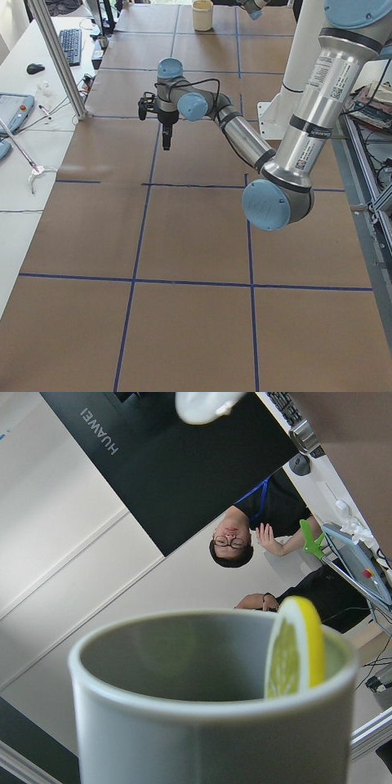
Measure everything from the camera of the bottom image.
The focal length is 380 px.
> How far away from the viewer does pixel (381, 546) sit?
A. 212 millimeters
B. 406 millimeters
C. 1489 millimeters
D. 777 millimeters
D.
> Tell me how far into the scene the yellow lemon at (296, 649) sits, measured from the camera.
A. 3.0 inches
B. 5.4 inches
B.
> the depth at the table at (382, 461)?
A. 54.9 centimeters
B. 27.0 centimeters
A.
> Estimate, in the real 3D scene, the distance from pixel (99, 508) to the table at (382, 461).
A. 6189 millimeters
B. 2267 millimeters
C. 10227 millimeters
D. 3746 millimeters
B.
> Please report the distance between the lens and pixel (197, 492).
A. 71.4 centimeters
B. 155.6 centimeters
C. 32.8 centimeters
A.
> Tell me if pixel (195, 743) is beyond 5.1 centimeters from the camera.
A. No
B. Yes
B.
